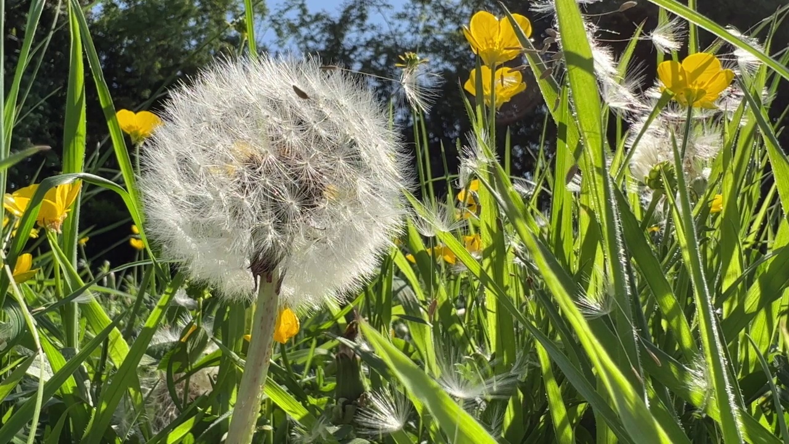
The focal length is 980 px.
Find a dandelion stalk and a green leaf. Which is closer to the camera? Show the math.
Dandelion stalk: pixel (256, 362), depth ≈ 18.2 cm
Green leaf: pixel (129, 367), depth ≈ 21.2 cm
Depths: 18.2 < 21.2
Closer: dandelion stalk
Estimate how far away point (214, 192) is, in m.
0.208
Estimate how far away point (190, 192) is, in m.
0.212
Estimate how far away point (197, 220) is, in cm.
20.8
